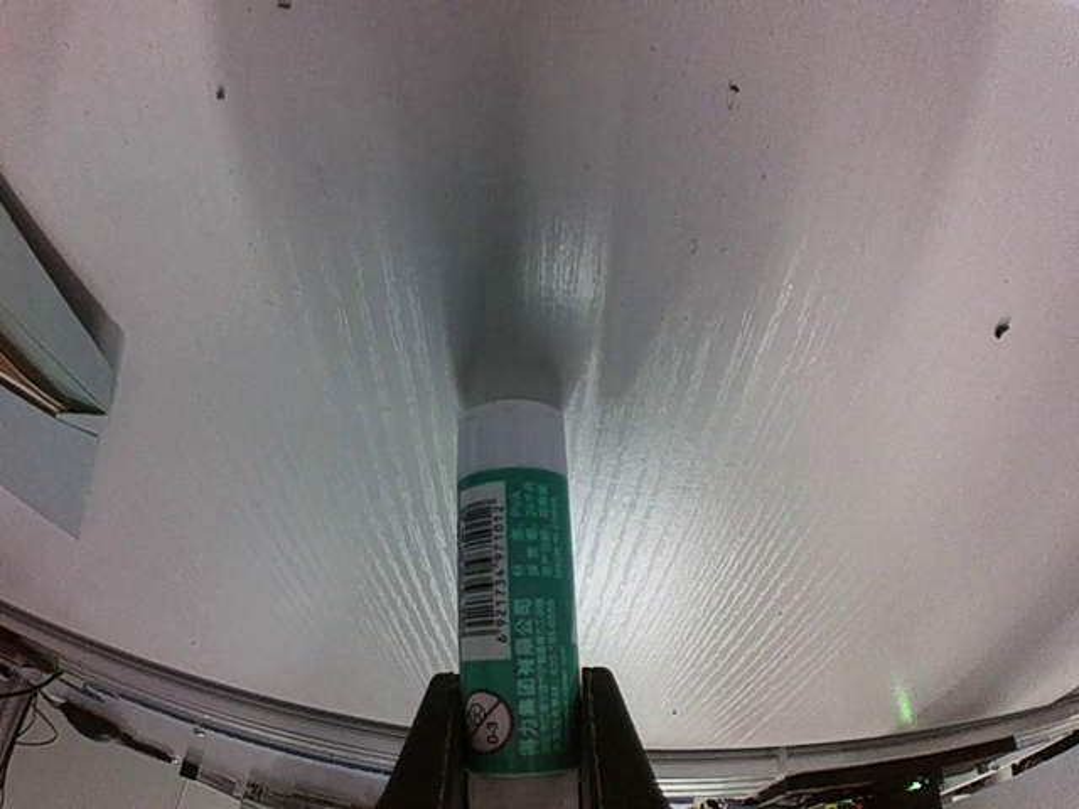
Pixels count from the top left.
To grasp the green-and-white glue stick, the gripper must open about 1.8 centimeters.
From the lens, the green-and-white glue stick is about 8.7 centimeters away.
